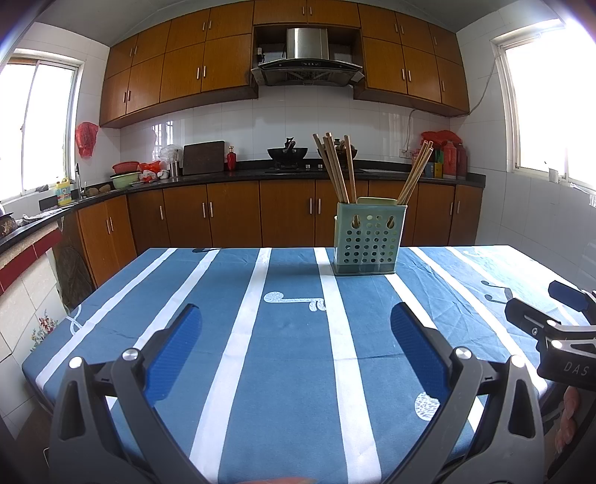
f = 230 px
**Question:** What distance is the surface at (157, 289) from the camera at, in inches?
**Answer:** 14.1in or so.

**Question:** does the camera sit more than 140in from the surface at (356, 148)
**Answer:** no

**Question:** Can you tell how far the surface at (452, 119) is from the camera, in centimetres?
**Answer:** That's 170.9cm.

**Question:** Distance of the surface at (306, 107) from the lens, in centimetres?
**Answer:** That's 177.1cm.

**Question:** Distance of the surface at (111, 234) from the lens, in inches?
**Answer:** About 49.4in from the camera.

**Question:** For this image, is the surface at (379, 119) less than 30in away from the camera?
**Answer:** no

